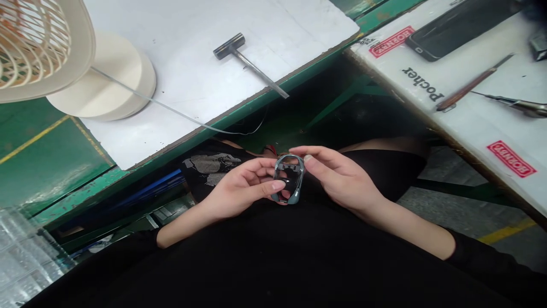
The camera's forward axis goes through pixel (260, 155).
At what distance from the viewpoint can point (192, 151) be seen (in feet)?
1.513

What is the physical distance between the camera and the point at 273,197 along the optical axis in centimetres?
21.7

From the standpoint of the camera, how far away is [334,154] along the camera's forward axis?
20.5 centimetres

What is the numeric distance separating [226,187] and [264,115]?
60.0cm

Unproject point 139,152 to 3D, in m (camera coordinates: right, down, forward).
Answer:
(-0.259, -0.009, 0.288)

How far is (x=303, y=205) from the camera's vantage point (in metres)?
0.229

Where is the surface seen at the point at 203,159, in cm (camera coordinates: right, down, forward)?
(-18.5, 1.9, 44.1)

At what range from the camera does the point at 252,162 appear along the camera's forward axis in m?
0.222

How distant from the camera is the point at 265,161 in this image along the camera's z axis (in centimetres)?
22.4

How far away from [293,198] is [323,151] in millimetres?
108

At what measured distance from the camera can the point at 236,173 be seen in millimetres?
215

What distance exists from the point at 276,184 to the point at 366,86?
388mm

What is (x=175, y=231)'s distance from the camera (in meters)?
0.223

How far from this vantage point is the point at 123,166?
29.2 cm

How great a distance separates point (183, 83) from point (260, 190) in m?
0.317

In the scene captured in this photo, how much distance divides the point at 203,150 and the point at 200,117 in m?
0.219

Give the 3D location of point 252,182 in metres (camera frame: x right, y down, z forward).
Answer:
(-0.014, 0.063, 0.239)

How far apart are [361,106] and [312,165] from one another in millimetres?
1147
